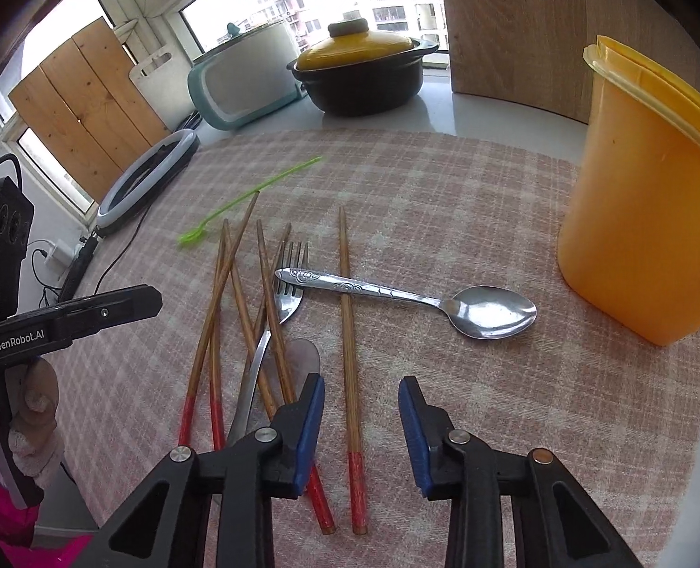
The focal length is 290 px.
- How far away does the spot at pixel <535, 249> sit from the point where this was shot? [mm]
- Close to 163 mm.
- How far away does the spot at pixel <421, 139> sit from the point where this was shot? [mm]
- Close to 249 mm.
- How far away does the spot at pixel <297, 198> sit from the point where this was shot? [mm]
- Close to 246 mm.
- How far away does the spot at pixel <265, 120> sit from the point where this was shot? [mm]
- Close to 382 mm.
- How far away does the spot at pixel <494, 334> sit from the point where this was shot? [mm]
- Close to 136 mm.
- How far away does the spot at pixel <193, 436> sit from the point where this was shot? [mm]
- Close to 158 mm.
